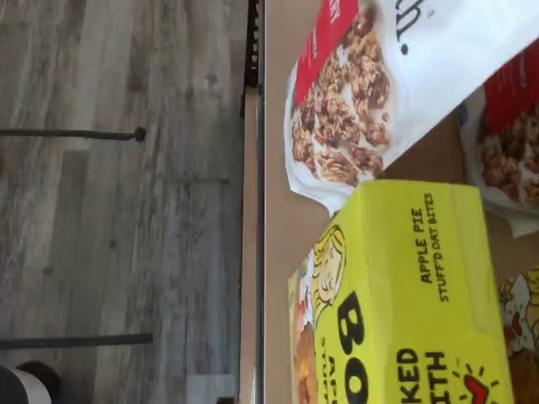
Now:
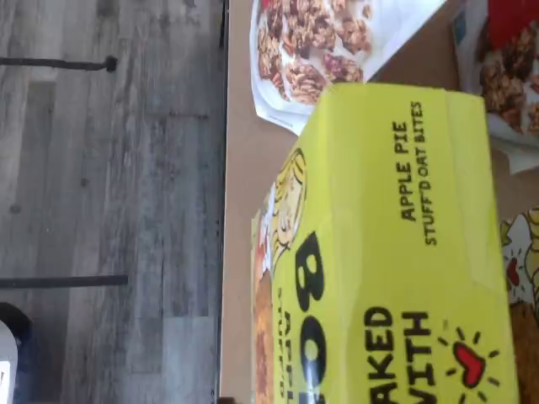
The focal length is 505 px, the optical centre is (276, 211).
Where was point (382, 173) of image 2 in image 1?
[405, 248]
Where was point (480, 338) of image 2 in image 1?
[484, 372]
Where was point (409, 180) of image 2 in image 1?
[426, 252]
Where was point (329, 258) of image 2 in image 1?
[368, 312]
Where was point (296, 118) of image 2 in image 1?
[325, 193]
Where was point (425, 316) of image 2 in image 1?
[442, 355]
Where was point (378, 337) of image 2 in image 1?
[407, 371]
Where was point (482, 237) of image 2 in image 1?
[483, 295]
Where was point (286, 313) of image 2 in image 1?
[330, 357]
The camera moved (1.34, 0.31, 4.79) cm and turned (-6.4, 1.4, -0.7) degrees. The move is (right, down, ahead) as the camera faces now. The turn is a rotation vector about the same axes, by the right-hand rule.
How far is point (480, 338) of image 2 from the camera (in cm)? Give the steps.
Same point in image 1: (484, 372)
Lens distortion: small
Corrected for the turn = (484, 372) rotated by (6.4, -1.4, 0.7) degrees = (462, 313)
Parallax in y = 313 - 338 = -25 px
Pixels from centre = 313 - 211 = 102 px
Depth = (focal length * move down - pixels from centre * move ahead) / parallax = (505 * 0.31 - 102 * 4.79) / (-25) = (156.55 - 488.58) / (-25) = -332.03 / (-25) = 13.3 cm
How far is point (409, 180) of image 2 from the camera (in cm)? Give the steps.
Same point in image 1: (426, 252)
Lens distortion: small
Corrected for the turn = (426, 252) rotated by (6.4, -1.4, 0.7) degrees = (412, 197)
Parallax in y = 197 - 180 = 17 px
Pixels from centre = 197 - 211 = -14 px
Depth = (focal length * move down - pixels from centre * move ahead) / parallax = (505 * 0.31 - (-14) * 4.79) / 17 = (156.55 - (-67.06)) / 17 = 223.61 / 17 = 13.2 cm
